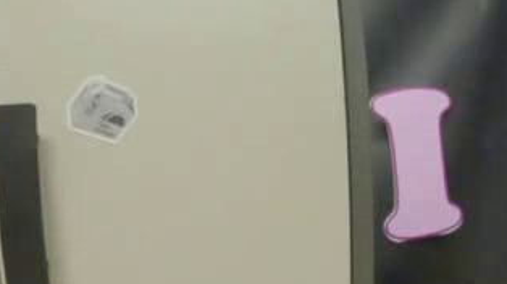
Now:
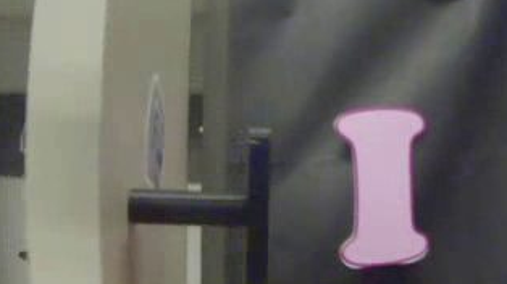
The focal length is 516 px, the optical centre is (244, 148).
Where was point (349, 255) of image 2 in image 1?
[393, 230]
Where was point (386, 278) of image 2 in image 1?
[424, 250]
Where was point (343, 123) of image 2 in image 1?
[378, 103]
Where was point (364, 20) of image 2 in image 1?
[386, 6]
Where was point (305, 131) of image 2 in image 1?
hidden
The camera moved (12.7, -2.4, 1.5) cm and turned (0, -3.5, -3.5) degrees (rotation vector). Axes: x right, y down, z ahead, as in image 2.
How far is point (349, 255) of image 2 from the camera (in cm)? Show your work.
Same point in image 1: (393, 230)
Lens distortion: too large to triangulate
Estimated depth ~ 87.8 cm
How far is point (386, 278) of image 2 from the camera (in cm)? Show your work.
Same point in image 1: (424, 250)
Lens distortion: too large to triangulate
Estimated depth ~ 88.1 cm
